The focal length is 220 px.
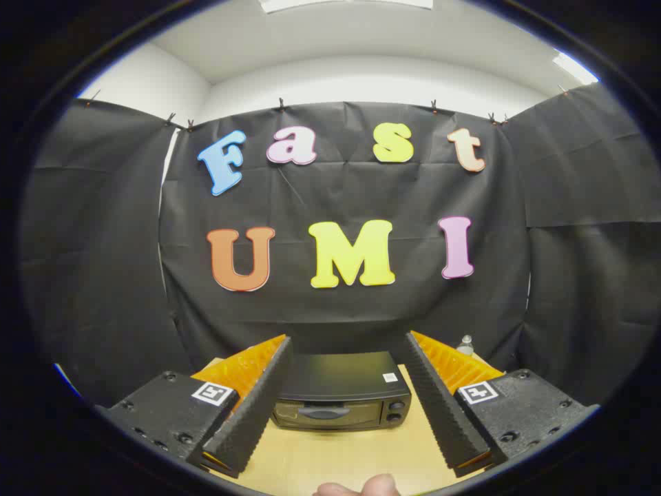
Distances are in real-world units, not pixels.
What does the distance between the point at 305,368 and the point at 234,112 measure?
136.6 centimetres

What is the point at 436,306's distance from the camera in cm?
84.0

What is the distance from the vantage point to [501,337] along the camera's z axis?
2.650 feet

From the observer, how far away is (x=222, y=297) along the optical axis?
846 mm

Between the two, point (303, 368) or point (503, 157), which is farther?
point (503, 157)

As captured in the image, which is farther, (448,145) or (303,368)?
(448,145)

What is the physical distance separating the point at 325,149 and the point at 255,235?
51.2 cm

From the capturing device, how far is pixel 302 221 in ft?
2.865

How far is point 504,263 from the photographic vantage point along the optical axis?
32.31 inches

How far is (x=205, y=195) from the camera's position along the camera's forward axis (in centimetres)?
88.2

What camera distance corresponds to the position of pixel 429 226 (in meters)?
0.859

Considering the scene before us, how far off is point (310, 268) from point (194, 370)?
0.904m

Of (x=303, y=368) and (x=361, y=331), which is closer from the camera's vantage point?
(x=303, y=368)

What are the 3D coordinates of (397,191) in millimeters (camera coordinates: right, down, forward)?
(277, -274, 871)

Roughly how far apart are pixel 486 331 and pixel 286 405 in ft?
3.242

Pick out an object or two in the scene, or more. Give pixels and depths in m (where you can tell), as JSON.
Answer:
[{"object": "black toaster oven", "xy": [341, 389], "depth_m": 0.407}, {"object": "white cap", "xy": [465, 344], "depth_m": 0.571}, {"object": "light wooden table", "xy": [329, 458]}]

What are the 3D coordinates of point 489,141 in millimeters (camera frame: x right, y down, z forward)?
(851, -682, 832)

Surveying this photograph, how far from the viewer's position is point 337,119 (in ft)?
2.882
